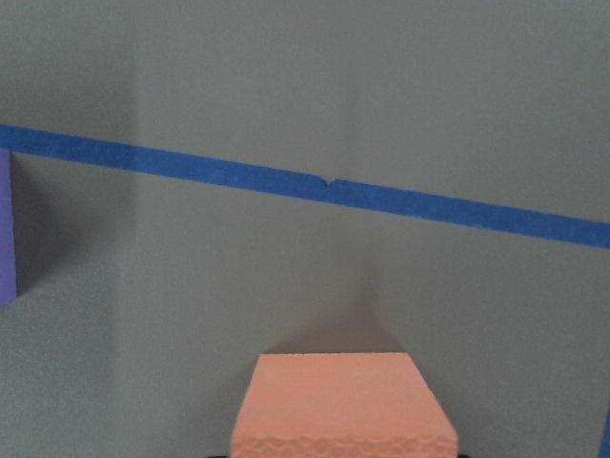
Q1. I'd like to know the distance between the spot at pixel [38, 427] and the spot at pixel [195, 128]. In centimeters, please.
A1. 14.0

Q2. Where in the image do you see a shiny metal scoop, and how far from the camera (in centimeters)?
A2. no shiny metal scoop in this image

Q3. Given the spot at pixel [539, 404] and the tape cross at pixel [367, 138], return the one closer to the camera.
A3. not in this picture

